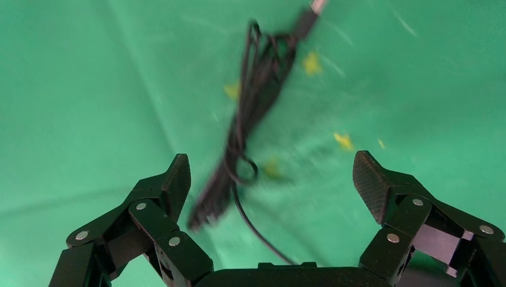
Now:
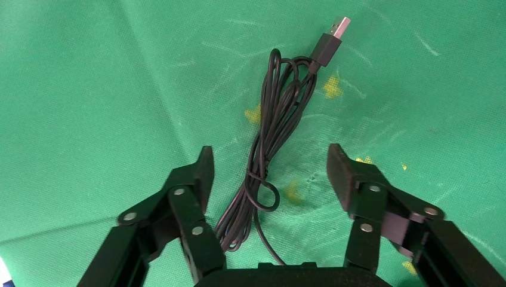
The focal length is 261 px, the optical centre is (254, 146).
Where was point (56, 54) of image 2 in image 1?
[30, 25]
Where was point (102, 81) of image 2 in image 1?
[80, 54]
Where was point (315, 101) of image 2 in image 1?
[294, 76]
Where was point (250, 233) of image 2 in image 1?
[229, 207]
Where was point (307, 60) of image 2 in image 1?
[286, 37]
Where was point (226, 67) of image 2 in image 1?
[205, 42]
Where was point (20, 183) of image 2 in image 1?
out of view
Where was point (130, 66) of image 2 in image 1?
[108, 39]
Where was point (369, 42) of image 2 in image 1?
[348, 19]
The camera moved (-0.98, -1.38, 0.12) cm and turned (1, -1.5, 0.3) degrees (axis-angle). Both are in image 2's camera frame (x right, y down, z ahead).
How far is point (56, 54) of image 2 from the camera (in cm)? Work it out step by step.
Same point in image 1: (30, 25)
Lens distortion: small
Without the rotation = (30, 25) rotated by (-1, 1.5, -0.3) degrees = (43, 34)
Parallax in y = 34 - 54 = -20 px
Pixels from centre = 34 - 146 = -112 px
Depth = (focal length * move down - pixels from centre * move ahead) / parallax = (261 * (-1.38) - (-112) * 0.12) / (-20) = (-360.18 - (-13.44)) / (-20) = -346.74 / (-20) = 17.3 cm
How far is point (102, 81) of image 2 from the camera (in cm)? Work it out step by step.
Same point in image 1: (80, 54)
Lens distortion: small
Without the rotation = (80, 54) rotated by (-1, 1.5, -0.3) degrees = (90, 61)
Parallax in y = 61 - 81 = -20 px
Pixels from centre = 61 - 146 = -85 px
Depth = (focal length * move down - pixels from centre * move ahead) / parallax = (261 * (-1.38) - (-85) * 0.12) / (-20) = (-360.18 - (-10.2)) / (-20) = -349.98 / (-20) = 17.5 cm
